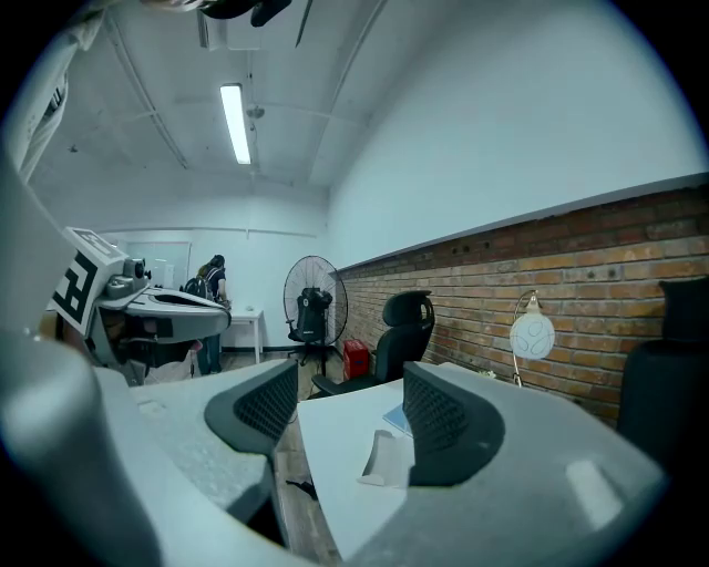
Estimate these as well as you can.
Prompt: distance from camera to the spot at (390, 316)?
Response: I'd say 73 cm.

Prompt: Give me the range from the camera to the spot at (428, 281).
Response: Close to 106 cm.

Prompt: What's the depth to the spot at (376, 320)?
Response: Somewhere near 167 cm.

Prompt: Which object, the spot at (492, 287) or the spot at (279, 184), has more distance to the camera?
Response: That would be the spot at (279, 184).

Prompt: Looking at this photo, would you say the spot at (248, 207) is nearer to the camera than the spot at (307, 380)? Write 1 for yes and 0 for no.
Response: 0

